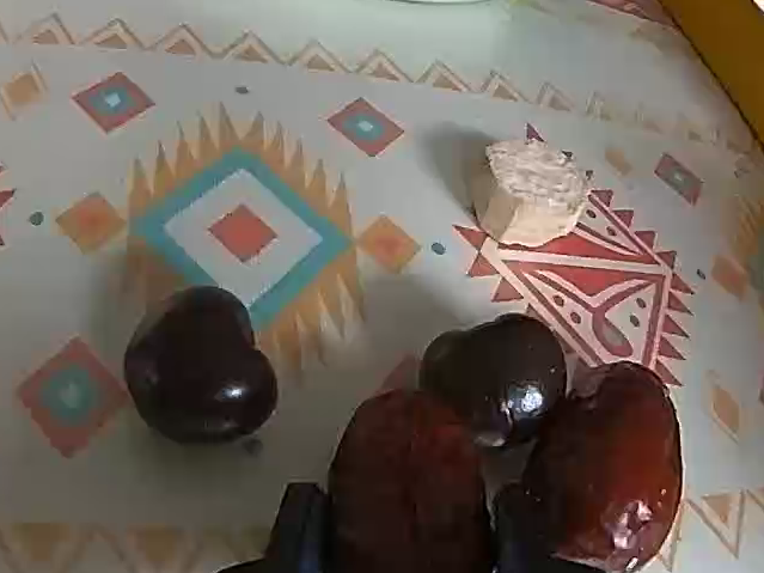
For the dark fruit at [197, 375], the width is 0.024 m.
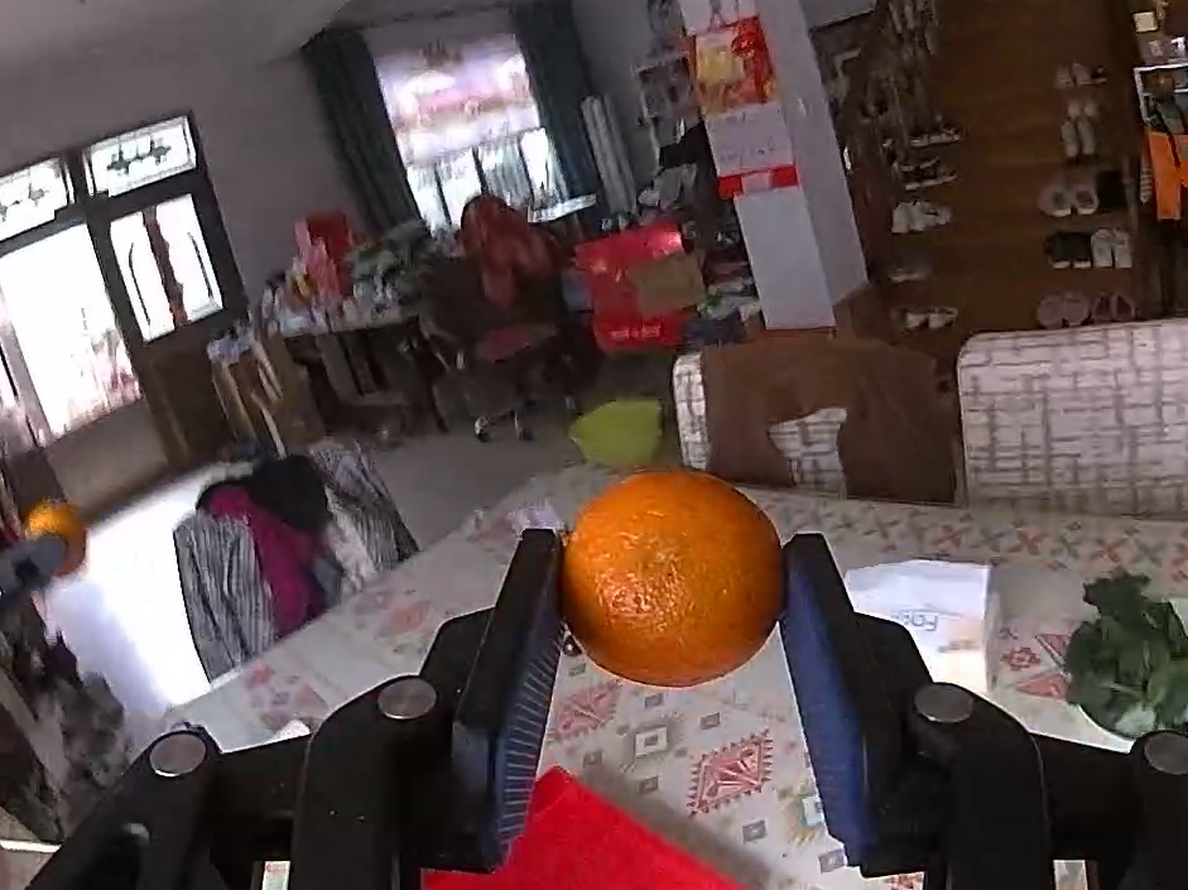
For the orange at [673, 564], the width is 0.032 m.
